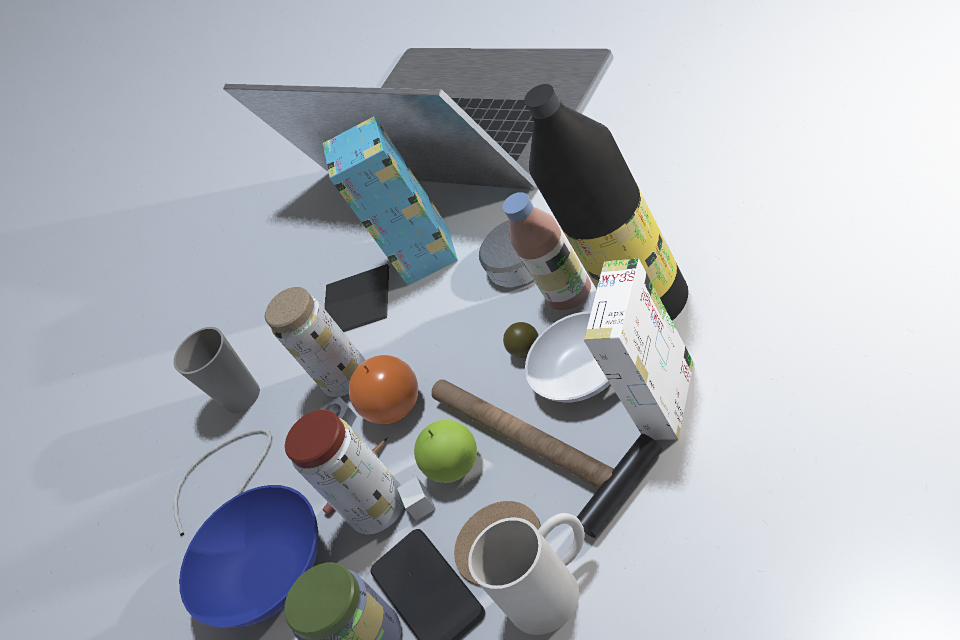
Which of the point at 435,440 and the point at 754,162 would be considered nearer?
the point at 435,440

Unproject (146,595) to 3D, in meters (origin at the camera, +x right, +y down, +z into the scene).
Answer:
(-0.376, 0.311, 1.510)

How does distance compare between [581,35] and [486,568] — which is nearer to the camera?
[486,568]

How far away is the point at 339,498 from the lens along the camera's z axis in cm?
136.5

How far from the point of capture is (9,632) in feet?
5.145

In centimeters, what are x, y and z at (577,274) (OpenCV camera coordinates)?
(10.8, -5.0, 148.2)

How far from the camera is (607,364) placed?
1252 mm

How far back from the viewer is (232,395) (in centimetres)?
160.7

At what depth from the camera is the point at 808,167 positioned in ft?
4.860

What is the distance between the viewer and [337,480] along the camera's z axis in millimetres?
1344

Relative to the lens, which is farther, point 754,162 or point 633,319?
point 754,162

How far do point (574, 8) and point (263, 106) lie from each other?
1.525 ft

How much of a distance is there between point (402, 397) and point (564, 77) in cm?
53.0

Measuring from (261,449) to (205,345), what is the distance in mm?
149

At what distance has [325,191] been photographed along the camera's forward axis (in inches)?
72.60

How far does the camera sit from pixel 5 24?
2.660 m

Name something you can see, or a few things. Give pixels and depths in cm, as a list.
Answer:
- tile (358, 298): 166.4 cm
- phone (427, 590): 133.5 cm

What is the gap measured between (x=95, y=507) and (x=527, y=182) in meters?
0.662
